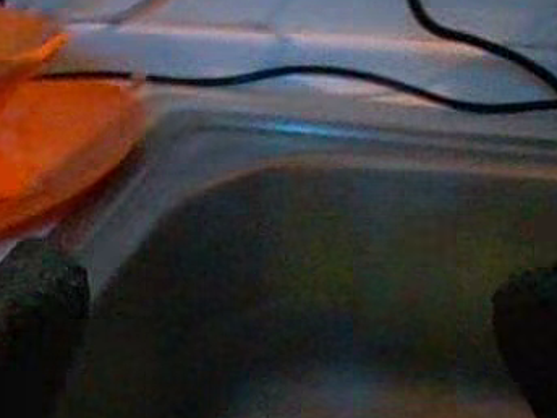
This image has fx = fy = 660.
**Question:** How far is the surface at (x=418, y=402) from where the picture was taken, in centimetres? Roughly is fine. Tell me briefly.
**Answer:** Somewhere near 40 cm.

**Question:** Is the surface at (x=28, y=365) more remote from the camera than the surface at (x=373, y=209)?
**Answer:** no

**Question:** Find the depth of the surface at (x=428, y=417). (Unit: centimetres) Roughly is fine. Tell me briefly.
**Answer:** Estimated at 40 cm.

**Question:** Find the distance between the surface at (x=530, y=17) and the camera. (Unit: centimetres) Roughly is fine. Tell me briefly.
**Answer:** The depth is 39 cm.

